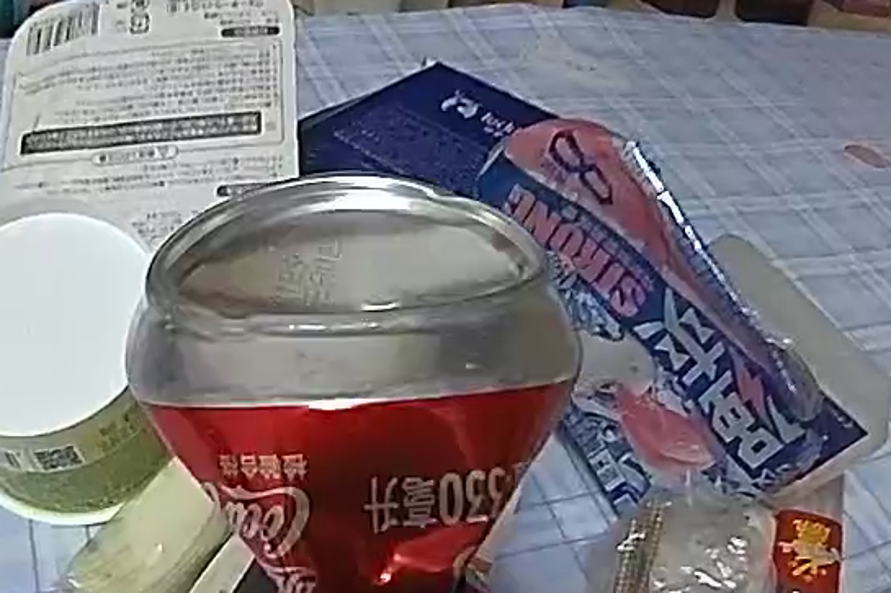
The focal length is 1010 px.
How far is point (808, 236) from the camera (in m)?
0.450
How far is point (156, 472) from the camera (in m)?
0.276
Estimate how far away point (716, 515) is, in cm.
27.9
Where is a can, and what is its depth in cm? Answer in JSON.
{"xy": [355, 358], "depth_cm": 9.8}
